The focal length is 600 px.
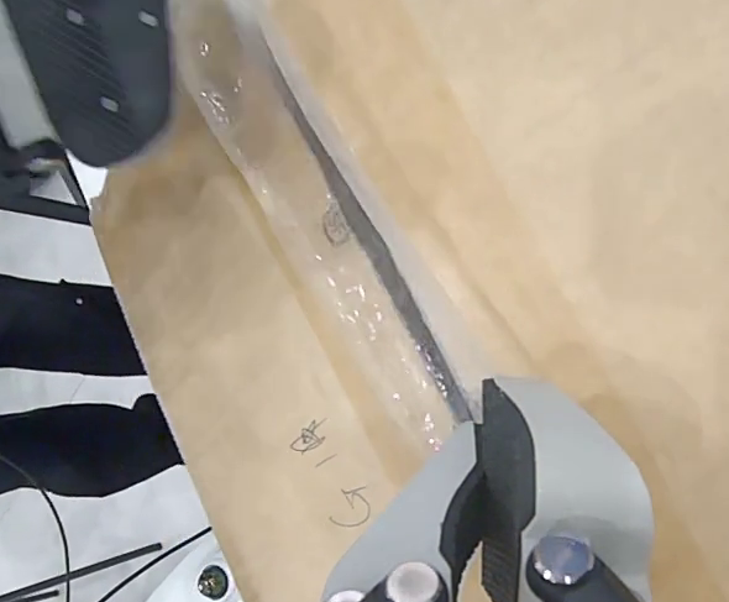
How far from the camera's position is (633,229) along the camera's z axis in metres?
0.137

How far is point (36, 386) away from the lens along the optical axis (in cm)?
157.9

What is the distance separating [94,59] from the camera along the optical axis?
0.165m

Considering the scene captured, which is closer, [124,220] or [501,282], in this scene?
[501,282]

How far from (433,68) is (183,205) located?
0.104m

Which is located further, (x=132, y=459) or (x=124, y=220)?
(x=132, y=459)

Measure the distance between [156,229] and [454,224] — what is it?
120 millimetres

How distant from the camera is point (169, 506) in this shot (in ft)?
4.397

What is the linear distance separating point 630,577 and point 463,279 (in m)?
0.096

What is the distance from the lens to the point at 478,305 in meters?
0.158

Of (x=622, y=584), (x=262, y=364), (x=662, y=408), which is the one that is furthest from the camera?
(x=262, y=364)

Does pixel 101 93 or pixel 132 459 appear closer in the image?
pixel 101 93

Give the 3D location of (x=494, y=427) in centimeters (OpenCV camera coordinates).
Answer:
(2.1, 2.3, 10.2)

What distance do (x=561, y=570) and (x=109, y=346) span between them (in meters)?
1.030

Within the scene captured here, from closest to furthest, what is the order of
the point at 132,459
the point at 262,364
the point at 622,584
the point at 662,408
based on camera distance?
the point at 622,584 < the point at 662,408 < the point at 262,364 < the point at 132,459

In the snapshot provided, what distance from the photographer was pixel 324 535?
188 millimetres

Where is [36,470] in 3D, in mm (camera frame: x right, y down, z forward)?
(-473, 253, 937)

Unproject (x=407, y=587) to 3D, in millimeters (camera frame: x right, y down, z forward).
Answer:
(4, 42, 81)

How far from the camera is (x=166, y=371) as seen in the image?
0.759 feet

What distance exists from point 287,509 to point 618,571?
0.138 metres

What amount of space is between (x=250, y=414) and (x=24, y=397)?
5.224ft

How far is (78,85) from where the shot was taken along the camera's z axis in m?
0.168

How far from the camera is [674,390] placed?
0.128m
